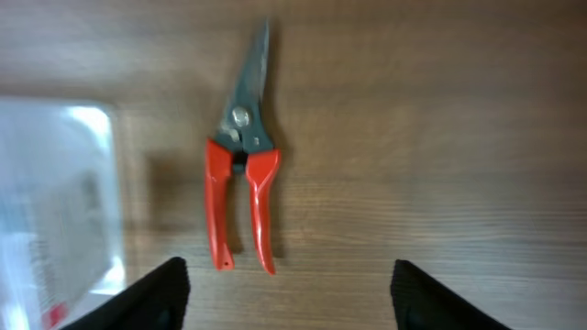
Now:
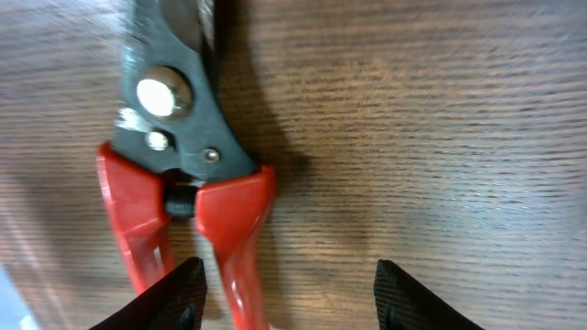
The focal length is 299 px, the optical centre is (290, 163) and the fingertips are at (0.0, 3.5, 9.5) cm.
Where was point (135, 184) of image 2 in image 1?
[220, 154]
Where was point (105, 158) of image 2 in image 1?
[209, 142]
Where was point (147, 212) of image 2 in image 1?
[224, 167]
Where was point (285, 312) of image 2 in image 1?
[281, 243]
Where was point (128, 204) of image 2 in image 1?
[216, 162]
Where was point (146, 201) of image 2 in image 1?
[224, 162]
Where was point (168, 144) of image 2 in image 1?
[239, 139]
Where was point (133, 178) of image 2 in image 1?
[220, 151]
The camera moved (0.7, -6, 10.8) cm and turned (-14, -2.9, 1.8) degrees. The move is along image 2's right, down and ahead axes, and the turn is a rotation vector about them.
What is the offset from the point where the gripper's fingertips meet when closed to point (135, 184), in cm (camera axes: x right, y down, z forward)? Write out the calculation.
In image 1: (220, 154)
Lens distortion: small
Corrected for the turn = (220, 154) rotated by (14, 2.9, -1.8) degrees = (232, 81)
Shift in y = 81 - 184 = -103 px
Pixels from centre = 81 - 163 = -82 px
Depth = (focal length * move down - pixels from centre * move ahead) / shift = (299 * (-6) - (-82) * 10.8) / (-103) = (-1794 - (-885.6)) / (-103) = -908.4 / (-103) = 8.8 cm
Right of the camera = (x - centre x) * depth / focal length = (135 - 290) * 8.8 / 299 = -4.6 cm
Down from the camera = (y - centre y) * depth / focal length = (184 - 163) * 8.8 / 299 = 0.6 cm
From the fingertips = (right, down, depth) - fingertips = (-4.6, 0.6, 8.8) - (0.0, 3.5, 9.5) = (-4.6, -2.9, -0.7) cm
Between the fingers? no
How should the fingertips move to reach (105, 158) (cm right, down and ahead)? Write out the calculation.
In image 1: (209, 142)
Lens distortion: small
Corrected for the turn = (209, 142) rotated by (14, 2.9, -1.8) degrees = (220, 69)
Shift in x = 220 - 105 = 115 px
Pixels from centre = 220 - 290 = -70 px
Depth = (focal length * move right - pixels from centre * move ahead) / shift = (299 * 0.7 - (-70) * 10.8) / 115 = (209.3 - (-756)) / 115 = 965.3 / 115 = 8.4 cm
Right of the camera = (x - centre x) * depth / focal length = (105 - 290) * 8.4 / 299 = -5.2 cm
Down from the camera = (y - centre y) * depth / focal length = (158 - 163) * 8.4 / 299 = -0.1 cm
From the fingertips = (right, down, depth) - fingertips = (-5.2, -0.1, 8.4) - (0.0, 3.5, 9.5) = (-5.2, -3.6, -1.1) cm
Between the fingers? no
